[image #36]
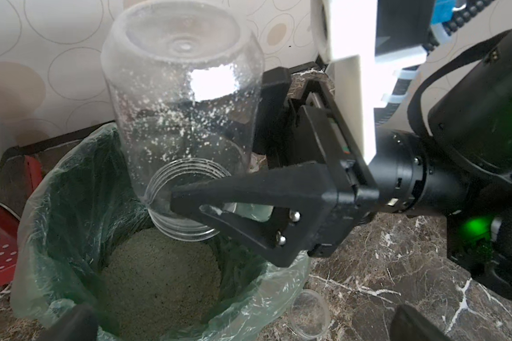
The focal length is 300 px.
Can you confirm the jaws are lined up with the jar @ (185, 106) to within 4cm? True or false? False.
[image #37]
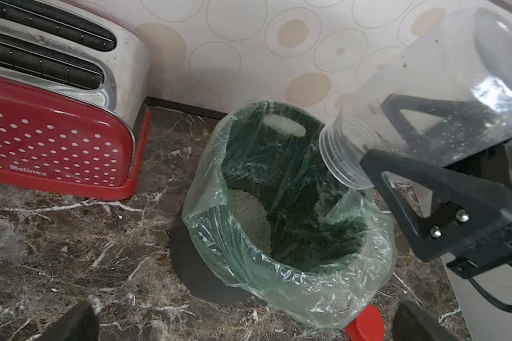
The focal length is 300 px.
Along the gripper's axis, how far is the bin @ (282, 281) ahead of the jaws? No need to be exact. About 13cm.
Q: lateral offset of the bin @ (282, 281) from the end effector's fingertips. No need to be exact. 3cm right.
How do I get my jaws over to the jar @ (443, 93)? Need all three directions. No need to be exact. 11cm right, 4cm up, 9cm forward.
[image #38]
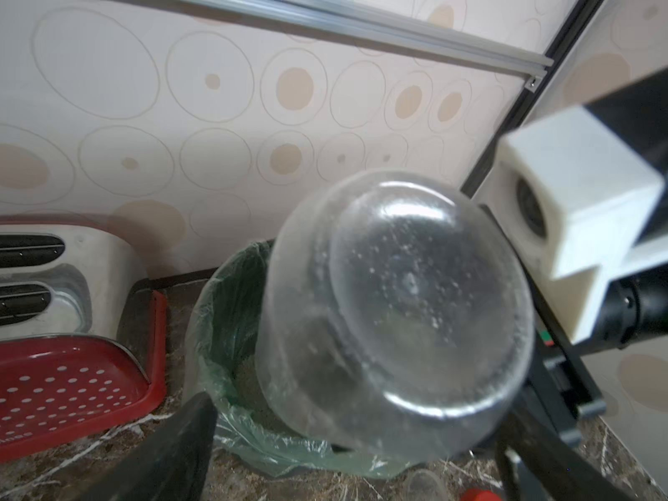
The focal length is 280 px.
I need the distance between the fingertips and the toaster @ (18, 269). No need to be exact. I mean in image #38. About 37cm.
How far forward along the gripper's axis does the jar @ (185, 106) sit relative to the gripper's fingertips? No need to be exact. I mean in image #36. About 5cm.
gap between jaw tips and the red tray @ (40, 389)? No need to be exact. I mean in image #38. About 34cm.
